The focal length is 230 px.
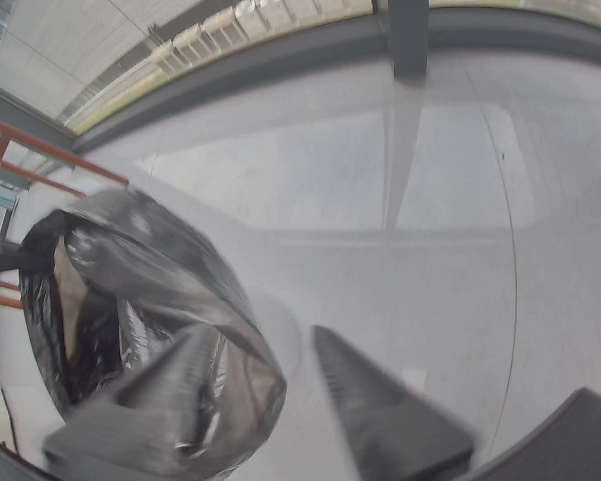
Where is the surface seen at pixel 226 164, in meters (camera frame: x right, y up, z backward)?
(-0.157, 0.160, -0.467)

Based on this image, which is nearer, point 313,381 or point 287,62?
point 313,381

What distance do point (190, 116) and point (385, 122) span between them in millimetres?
509

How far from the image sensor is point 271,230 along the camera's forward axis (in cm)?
40.6

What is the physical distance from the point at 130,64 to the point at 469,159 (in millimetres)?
845

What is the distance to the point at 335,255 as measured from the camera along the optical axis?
36.3 cm

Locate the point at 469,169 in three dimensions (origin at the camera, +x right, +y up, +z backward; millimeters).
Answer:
(262, 98, -314)

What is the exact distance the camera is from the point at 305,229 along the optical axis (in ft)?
1.27

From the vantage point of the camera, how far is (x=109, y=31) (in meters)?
0.32

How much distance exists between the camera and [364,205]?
1.185 ft

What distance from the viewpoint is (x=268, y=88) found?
46.8 cm

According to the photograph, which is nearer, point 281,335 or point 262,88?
point 281,335

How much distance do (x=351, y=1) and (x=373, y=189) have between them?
390mm

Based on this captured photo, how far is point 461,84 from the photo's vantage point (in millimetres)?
328

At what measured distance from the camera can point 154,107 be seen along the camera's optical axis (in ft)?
1.79

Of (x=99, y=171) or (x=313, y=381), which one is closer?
(x=313, y=381)

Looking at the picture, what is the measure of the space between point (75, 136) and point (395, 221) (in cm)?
140.0

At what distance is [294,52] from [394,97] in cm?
22.5

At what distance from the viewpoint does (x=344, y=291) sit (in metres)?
0.35

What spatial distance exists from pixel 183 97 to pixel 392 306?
0.68m

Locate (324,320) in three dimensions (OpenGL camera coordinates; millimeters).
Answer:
(38, -120, -352)
